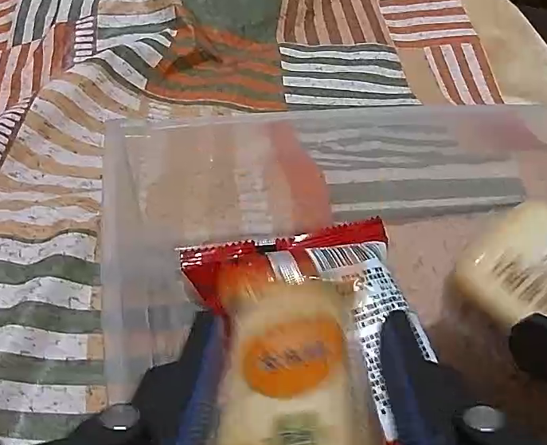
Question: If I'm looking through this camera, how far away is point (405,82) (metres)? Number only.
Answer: 0.445

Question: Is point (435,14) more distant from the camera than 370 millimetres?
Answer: Yes.

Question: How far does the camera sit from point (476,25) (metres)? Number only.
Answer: 0.487

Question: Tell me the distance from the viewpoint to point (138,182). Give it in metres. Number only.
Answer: 0.178

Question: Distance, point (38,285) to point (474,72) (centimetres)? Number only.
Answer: 44.3

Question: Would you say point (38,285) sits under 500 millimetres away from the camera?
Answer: Yes.

